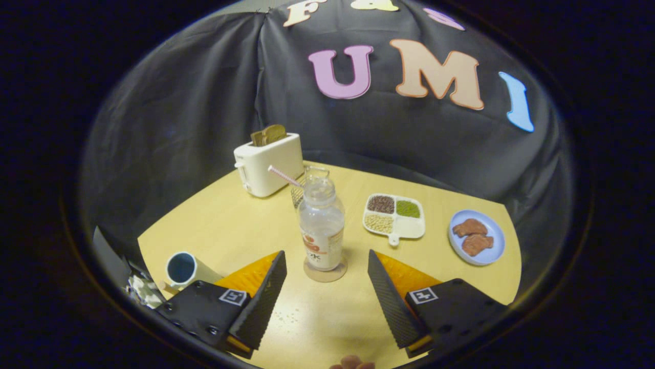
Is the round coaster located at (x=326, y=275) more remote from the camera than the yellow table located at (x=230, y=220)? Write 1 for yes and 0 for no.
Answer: 0
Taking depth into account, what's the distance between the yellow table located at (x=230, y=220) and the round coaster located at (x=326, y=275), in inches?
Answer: Estimated: 13 inches.
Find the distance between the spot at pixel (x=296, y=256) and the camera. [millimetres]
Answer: About 322 millimetres.
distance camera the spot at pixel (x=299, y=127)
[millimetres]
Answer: The depth is 811 millimetres.
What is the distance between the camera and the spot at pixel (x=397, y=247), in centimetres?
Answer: 32 centimetres or so.
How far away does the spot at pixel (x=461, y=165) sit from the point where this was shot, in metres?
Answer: About 0.49 metres from the camera.
